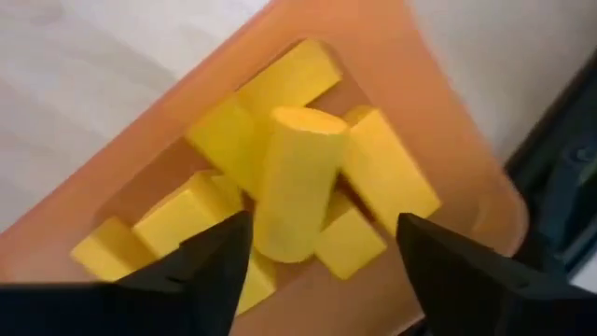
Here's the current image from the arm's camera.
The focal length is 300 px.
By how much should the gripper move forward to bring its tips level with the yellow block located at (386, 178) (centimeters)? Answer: Something like 3.4 centimeters.
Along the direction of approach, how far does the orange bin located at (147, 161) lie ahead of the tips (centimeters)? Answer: The orange bin located at (147, 161) is 6.1 centimeters ahead.
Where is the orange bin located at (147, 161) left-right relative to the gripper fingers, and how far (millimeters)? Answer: 95 millimeters left, more or less.
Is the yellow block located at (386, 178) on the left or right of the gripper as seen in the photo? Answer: The yellow block located at (386, 178)? right.
